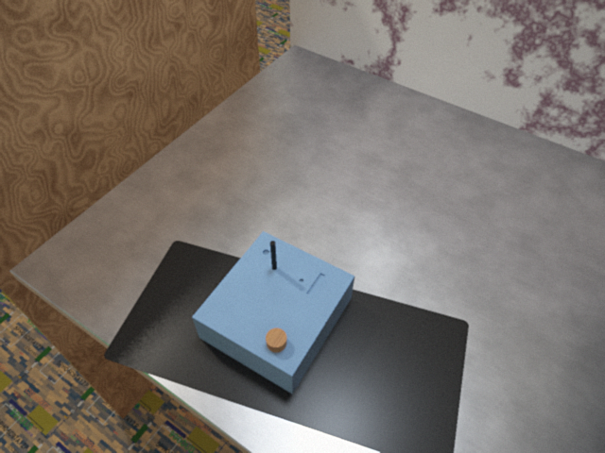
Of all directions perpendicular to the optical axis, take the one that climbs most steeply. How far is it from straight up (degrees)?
51

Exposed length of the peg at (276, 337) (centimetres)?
1.5

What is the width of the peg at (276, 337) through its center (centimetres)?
2.6

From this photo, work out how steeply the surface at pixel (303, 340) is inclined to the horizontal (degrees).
0

